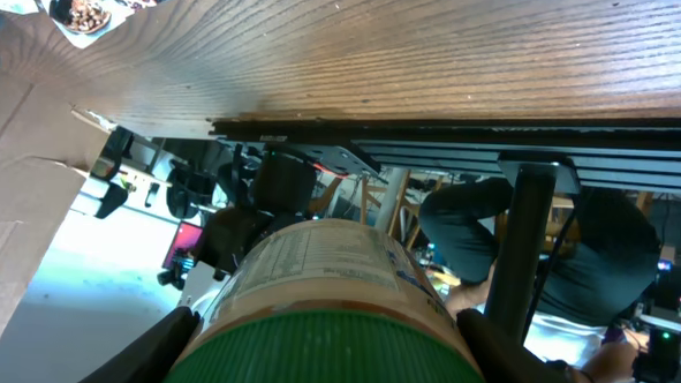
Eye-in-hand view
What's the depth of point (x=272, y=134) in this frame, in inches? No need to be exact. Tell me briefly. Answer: Measured from the camera, point (x=272, y=134) is 16 inches away.
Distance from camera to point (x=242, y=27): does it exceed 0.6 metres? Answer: No
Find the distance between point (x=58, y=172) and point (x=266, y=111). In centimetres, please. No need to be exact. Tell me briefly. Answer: The vector from point (x=58, y=172) to point (x=266, y=111) has a length of 61 centimetres.
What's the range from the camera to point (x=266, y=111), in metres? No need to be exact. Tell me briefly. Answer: Point (x=266, y=111) sits 0.40 metres from the camera.
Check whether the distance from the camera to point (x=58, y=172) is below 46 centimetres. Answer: No
